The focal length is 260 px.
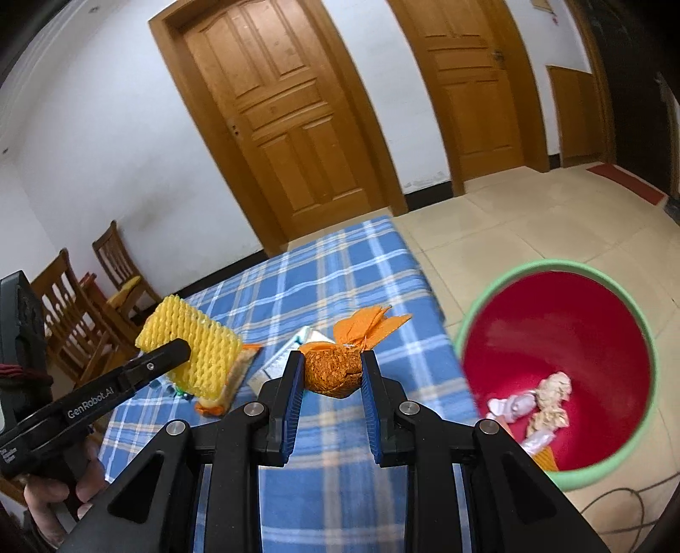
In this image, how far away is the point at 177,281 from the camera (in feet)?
5.86

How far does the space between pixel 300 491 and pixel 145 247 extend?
79.91 inches

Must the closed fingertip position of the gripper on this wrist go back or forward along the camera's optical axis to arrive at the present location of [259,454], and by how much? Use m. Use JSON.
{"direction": "back", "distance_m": 0.066}

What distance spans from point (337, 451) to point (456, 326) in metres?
0.82

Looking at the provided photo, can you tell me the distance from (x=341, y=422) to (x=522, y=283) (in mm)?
247

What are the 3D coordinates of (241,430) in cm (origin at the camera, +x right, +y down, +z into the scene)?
(-2.7, 4.0, 6.5)

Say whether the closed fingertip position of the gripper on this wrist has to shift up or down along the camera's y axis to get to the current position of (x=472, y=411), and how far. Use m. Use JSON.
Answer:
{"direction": "down", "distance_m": 0.051}

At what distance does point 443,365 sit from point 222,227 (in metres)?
1.68

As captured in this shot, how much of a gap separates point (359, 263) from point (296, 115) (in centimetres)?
152.2

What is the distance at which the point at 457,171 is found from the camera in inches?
57.57

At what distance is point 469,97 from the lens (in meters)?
1.29

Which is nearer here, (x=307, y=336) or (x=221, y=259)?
(x=307, y=336)

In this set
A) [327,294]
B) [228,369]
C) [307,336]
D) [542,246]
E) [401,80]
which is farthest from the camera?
[401,80]

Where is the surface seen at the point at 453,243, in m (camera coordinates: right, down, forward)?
(0.600, -0.238, 1.219)

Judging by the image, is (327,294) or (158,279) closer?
(327,294)

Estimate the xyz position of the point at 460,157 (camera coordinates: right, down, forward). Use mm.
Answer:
(909, -969, 1567)

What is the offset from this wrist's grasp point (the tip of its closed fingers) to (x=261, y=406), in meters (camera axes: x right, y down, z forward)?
(-0.025, 0.001, -0.053)

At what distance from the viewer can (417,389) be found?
191 mm

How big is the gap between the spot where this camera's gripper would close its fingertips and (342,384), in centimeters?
2.5

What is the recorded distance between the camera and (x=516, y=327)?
27.9cm

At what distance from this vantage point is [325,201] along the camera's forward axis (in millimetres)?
1773

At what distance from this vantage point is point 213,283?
6.005ft

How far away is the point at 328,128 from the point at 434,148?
683mm

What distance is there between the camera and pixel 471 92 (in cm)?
126.2

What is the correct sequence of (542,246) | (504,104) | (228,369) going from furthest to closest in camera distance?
1. (504,104)
2. (542,246)
3. (228,369)

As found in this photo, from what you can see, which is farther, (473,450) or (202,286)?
(202,286)

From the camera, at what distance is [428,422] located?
6.8 cm
